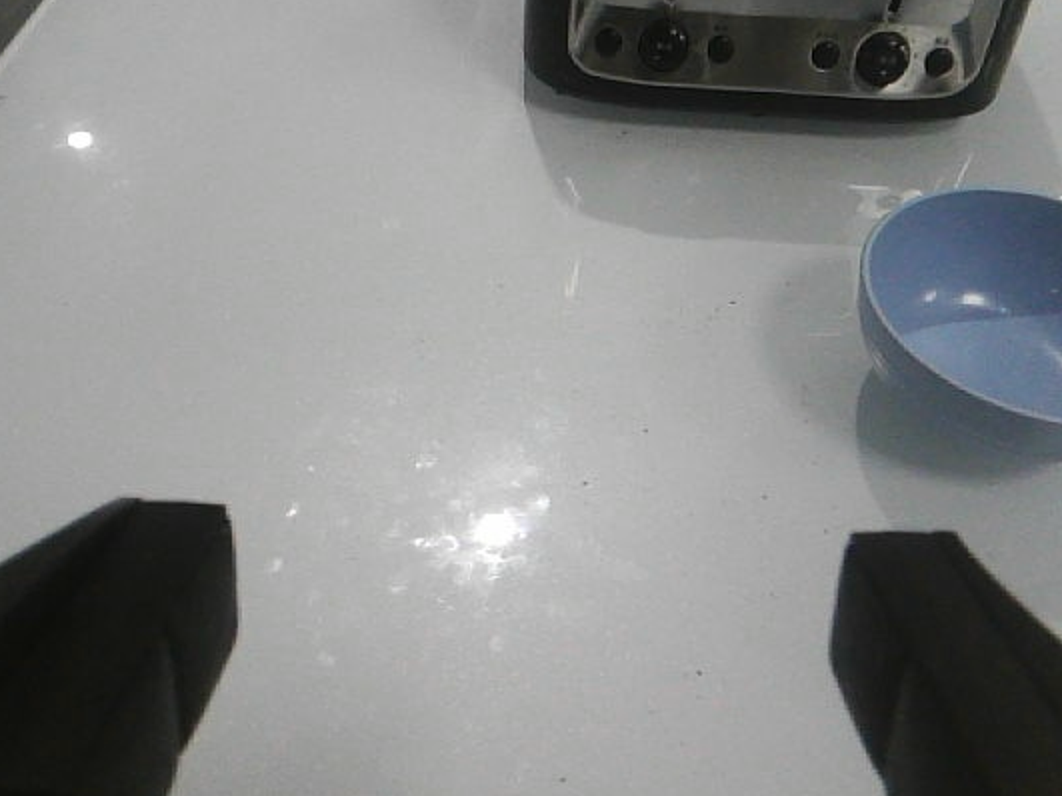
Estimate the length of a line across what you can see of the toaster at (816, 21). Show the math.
Physical size: about 25.8 cm
Edges: (527, 21), (1021, 21)
Apparent size = 1021 - 527 = 494 px
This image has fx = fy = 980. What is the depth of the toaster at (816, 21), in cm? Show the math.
Depth = focal length * physical size / apparent size = 980 * 25.8 / 494 = 51.2 cm
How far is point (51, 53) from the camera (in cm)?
59.5
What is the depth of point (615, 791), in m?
0.317
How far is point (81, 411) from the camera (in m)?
0.414
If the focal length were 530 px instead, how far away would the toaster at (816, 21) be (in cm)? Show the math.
Depth = focal length * physical size / apparent size = 530 * 25.8 / 494 = 27.7 cm
